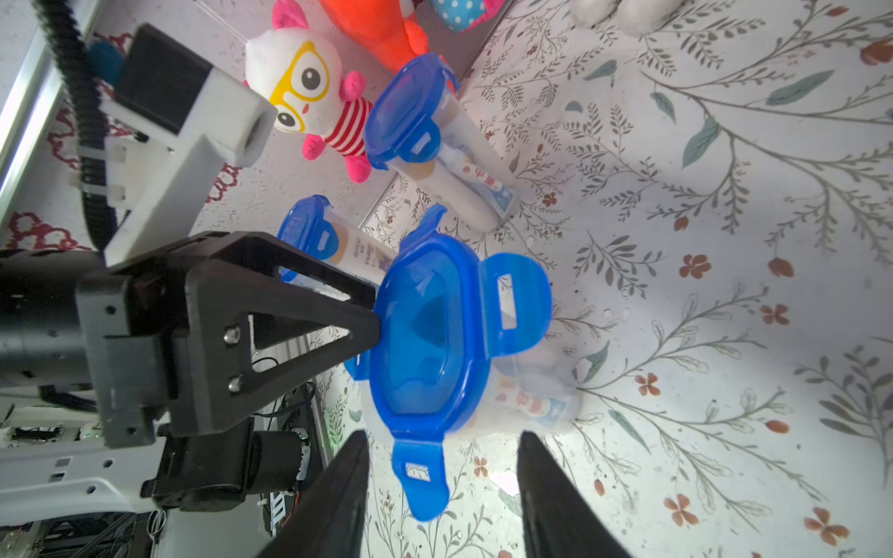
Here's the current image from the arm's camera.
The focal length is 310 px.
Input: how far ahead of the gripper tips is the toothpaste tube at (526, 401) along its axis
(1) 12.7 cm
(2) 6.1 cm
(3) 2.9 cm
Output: (2) 6.1 cm
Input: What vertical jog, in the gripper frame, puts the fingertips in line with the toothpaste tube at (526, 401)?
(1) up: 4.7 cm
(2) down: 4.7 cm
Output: (2) down: 4.7 cm
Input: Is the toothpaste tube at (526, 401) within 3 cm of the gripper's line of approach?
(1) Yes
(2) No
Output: (2) No
